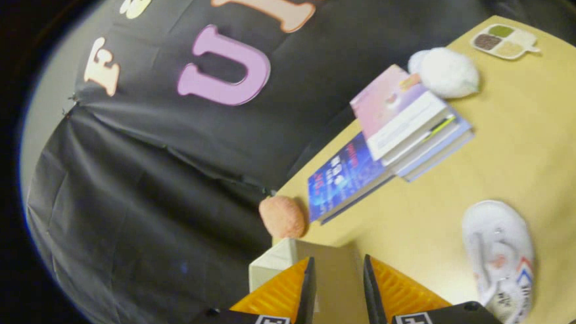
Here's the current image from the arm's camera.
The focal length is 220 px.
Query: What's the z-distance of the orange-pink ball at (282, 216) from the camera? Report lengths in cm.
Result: 61.0 centimeters
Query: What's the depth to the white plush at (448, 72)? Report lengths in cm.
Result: 27.6 centimeters
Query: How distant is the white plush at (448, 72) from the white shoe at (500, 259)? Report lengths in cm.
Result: 35.6 centimeters
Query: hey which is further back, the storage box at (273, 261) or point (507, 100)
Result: the storage box at (273, 261)
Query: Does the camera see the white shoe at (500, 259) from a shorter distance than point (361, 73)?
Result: yes
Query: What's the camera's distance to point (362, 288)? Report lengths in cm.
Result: 31.2 centimeters
